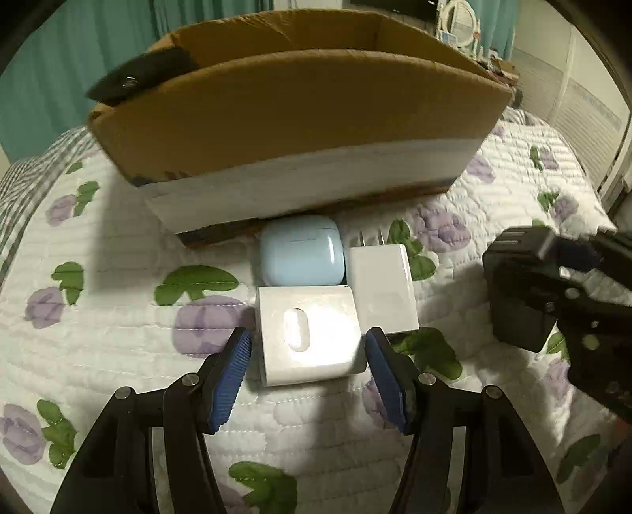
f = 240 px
Query: Looking at this photo, what's the depth of the white plug adapter located at (381, 289) in cm? Digits only.
Result: 13
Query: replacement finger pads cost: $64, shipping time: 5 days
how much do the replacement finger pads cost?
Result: $64
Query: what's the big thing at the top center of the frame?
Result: an open cardboard box
Query: I'm wondering how far the white plug adapter located at (381, 289) is from the white square charger located at (310, 334). In cm, please. Digits only.
Result: 5
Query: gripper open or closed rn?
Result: partly open
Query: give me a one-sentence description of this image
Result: A gripper with blue-padded fingers is positioned at a white block-shaped item on a floral quilt, with a light blue case, a white plug adapter and an open cardboard box just behind it.
Query: Quick one: the white square charger located at (310, 334) nearer the lens than the surface at (391, 108)? Answer yes or no.
Result: No.
